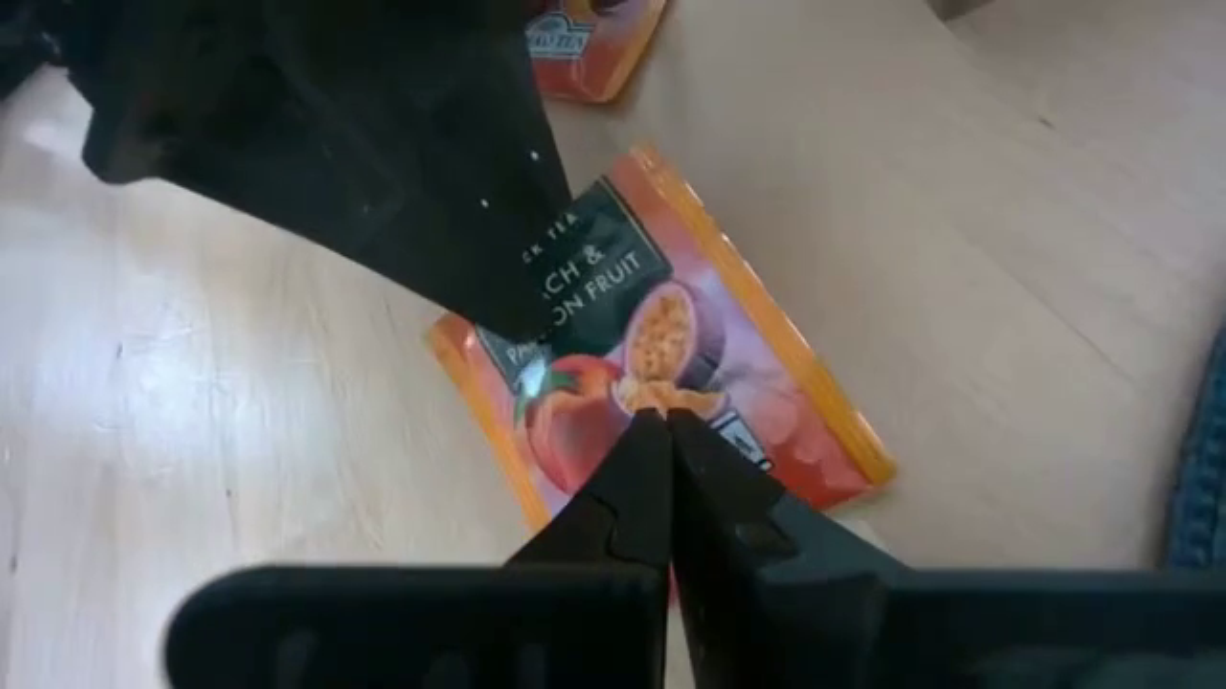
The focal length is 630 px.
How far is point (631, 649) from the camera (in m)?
0.04
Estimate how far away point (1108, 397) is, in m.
0.10
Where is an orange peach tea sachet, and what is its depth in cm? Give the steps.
Location: (675, 337)
Edges: (518, 496), (775, 303)
Apparent size = sqrt((775 - 518)^2 + (496 - 303)^2) = 321 px
Real size: about 6.3 cm
Distance from the camera = focal length * real size / apparent size = 630 * 6.3 / 321 = 12.4 cm
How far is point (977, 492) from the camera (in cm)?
9.9
